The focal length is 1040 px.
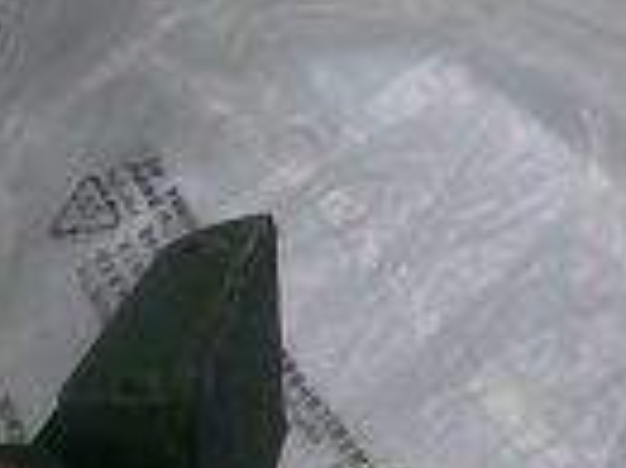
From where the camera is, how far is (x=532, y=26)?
24.3 cm

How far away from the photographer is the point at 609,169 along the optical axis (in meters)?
0.215

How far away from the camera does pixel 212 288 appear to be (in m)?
0.089

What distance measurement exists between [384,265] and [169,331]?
13.8cm

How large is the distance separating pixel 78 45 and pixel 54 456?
0.654 feet

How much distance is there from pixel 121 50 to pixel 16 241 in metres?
0.054

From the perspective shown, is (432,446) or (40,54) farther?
(40,54)

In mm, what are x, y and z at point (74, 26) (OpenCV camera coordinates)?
(-56, -50, 262)

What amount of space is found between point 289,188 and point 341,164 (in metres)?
0.013

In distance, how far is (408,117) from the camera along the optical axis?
0.238m

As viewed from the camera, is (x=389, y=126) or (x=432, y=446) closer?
(x=432, y=446)

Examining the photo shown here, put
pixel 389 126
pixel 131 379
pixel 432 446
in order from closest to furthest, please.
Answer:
1. pixel 131 379
2. pixel 432 446
3. pixel 389 126

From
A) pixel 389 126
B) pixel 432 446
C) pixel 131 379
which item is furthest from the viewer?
pixel 389 126

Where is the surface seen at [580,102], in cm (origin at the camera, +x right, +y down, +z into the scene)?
(6.0, -2.9, 22.7)

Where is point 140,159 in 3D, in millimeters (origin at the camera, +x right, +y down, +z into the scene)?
(-39, -17, 250)

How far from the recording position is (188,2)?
0.869ft

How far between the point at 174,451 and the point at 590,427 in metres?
0.129

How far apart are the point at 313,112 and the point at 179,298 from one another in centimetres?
16.1

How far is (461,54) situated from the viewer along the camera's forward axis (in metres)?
0.244

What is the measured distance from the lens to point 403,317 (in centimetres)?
21.0

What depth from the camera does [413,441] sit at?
194mm

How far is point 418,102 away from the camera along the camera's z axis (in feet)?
0.785
